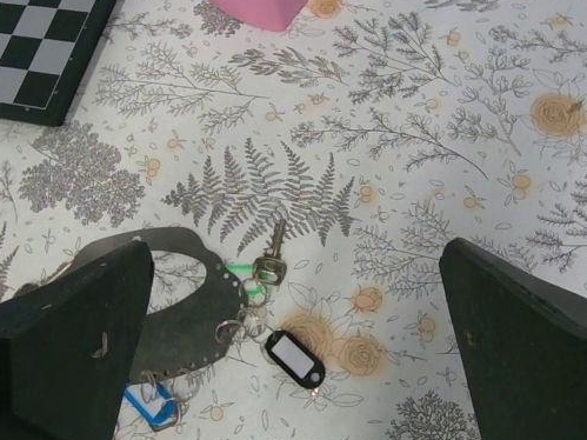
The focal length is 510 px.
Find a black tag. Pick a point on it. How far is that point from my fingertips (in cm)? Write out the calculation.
Where the fingertips would meet: pixel (296, 249), depth ≈ 14.9 cm
Black tag: pixel (302, 366), depth ≈ 35.6 cm
Forward = object depth - fingertip depth = 35.6 - 14.9 = 20.7 cm
Right of the fingertips ≈ 0.4 cm
Down from the fingertips ≈ 10.7 cm
Straight-line distance = √(forward² + right² + down²) = √(20.7² + 0.4² + 10.7²) = 23.3 cm
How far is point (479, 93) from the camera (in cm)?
41.7
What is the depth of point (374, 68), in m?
0.44
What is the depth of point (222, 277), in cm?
39.1
